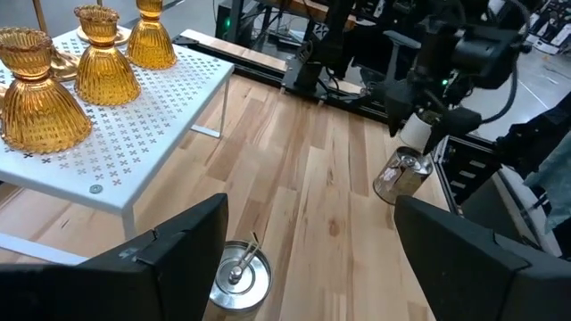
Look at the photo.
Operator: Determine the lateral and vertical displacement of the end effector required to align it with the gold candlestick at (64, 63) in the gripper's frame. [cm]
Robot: Left 27.4 centimetres, up 5.0 centimetres
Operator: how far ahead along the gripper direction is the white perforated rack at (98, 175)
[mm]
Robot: 142 millimetres
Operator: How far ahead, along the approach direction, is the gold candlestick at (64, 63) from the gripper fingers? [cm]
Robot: 26.0 centimetres
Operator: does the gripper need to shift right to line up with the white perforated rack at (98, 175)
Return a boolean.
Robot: False
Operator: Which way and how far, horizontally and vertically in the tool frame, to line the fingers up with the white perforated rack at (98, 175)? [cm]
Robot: Left 18.1 centimetres, down 4.3 centimetres
